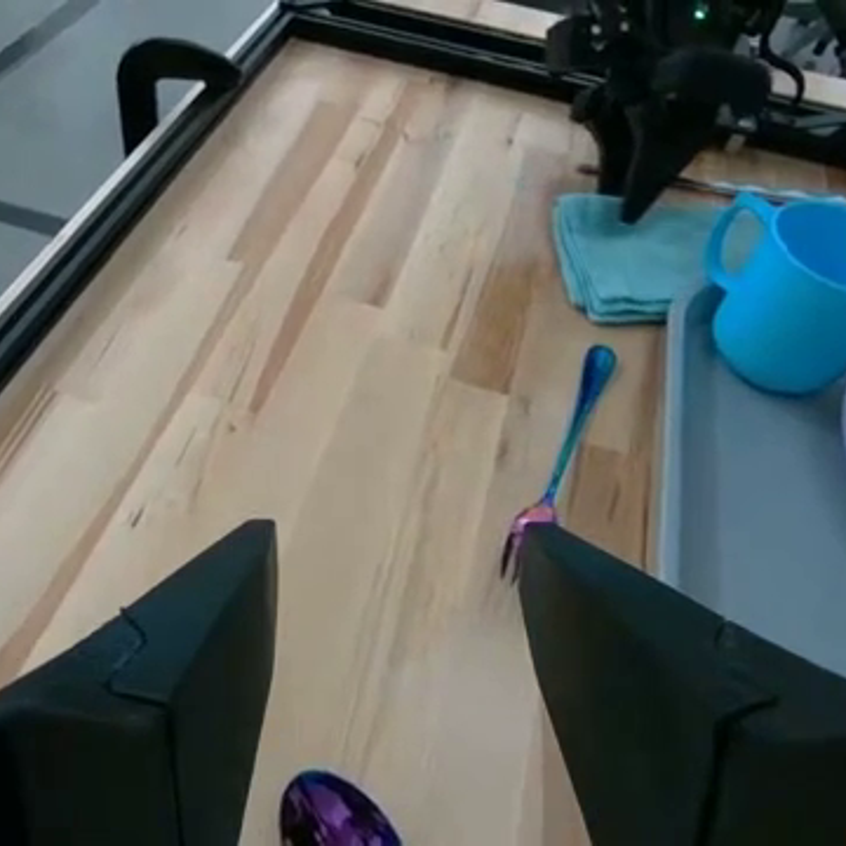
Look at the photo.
**Seen from the camera, to align the gripper with the blue cup, should I move the gripper right or left?**
Right.

**Would a rule saying the gripper must be to the left of the blue cup, in the camera's view, be satisfied?**
Yes.

